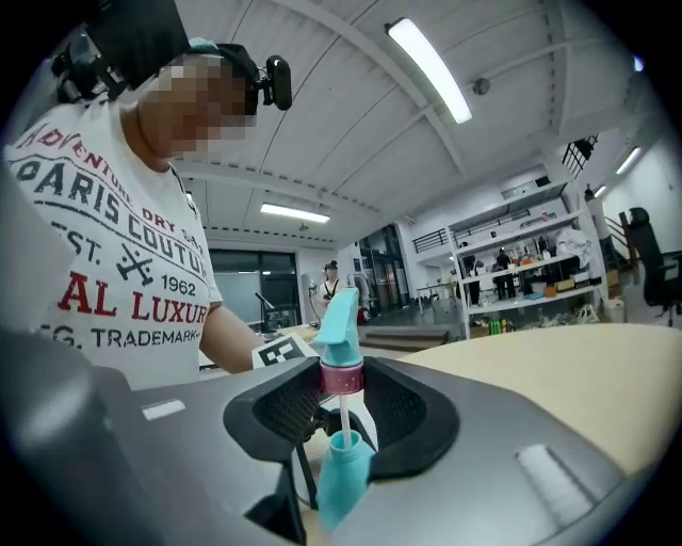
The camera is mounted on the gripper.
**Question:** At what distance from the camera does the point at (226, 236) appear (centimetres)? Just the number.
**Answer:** 308

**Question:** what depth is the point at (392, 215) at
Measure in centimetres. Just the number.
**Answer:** 324

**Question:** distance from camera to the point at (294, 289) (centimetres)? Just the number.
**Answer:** 417

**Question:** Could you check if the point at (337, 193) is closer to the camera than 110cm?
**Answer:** No.

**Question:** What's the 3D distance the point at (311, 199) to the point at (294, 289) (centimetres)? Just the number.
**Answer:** 247

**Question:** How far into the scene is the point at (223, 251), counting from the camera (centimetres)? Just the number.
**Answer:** 334

